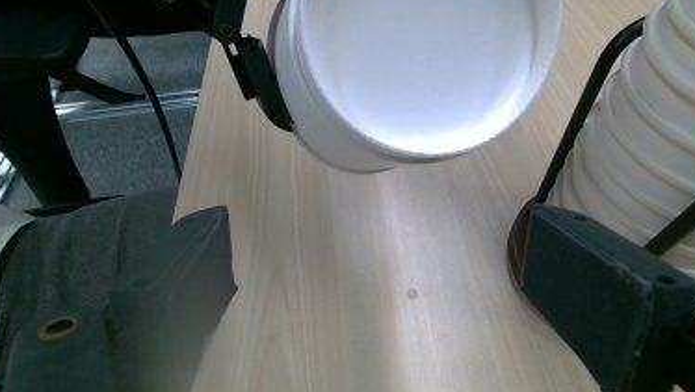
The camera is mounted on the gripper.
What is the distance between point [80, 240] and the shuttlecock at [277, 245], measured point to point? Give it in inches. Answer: shuttlecock not found
Tell me the distance from the viewpoint to the bare tabletop at [357, 288]. Give it in inches. Answer: 9.3 inches
Please tell me the depth of point [675, 342] as seen from the camera. Give it in inches. Answer: 2.5 inches
